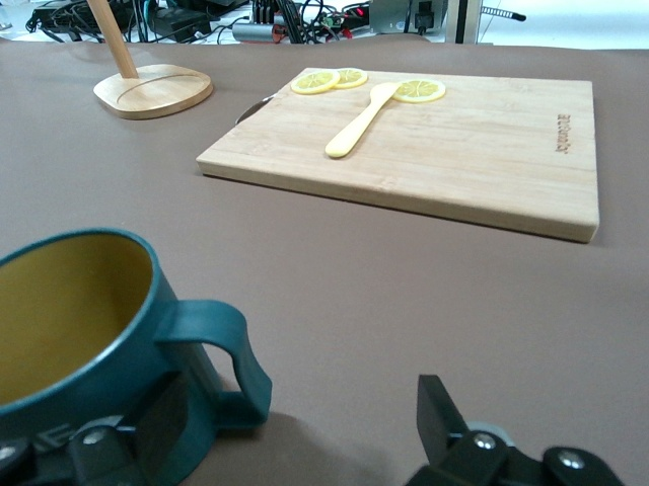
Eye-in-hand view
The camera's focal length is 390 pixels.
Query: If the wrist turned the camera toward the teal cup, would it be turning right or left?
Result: left
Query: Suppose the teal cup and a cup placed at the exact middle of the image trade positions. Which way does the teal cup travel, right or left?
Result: right
